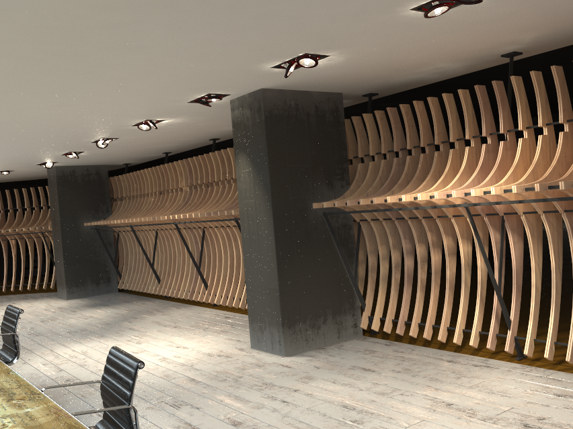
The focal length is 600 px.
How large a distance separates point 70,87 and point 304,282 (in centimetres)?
303

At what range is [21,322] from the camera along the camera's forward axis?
9.72m

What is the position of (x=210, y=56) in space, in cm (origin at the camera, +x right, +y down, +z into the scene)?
(-60, -125, 469)

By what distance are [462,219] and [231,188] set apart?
4.25 metres

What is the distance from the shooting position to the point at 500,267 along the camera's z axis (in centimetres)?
532

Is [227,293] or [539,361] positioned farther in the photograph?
[227,293]

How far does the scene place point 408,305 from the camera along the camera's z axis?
6452 mm

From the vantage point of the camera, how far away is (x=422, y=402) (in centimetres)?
448

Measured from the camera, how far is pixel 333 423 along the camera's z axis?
4185 mm

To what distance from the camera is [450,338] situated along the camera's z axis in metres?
6.44

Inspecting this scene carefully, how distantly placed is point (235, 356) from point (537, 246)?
318 centimetres

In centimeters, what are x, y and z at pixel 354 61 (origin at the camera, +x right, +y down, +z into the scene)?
(60, -136, 531)

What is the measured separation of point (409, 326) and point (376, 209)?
164 cm

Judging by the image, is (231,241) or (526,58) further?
(231,241)

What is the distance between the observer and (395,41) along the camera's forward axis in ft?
15.6

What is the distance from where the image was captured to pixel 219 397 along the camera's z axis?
4975 mm

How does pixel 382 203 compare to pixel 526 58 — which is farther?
pixel 526 58

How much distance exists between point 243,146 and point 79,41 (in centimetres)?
268

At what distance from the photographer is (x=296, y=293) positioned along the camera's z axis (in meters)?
6.27

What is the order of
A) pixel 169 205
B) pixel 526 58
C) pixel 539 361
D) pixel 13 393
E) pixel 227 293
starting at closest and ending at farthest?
pixel 13 393
pixel 539 361
pixel 526 58
pixel 227 293
pixel 169 205

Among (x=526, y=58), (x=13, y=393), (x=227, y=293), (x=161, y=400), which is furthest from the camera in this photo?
(x=227, y=293)

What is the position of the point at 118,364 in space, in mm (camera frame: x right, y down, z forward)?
(-864, 769, 3037)

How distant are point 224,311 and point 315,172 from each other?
3.63 meters
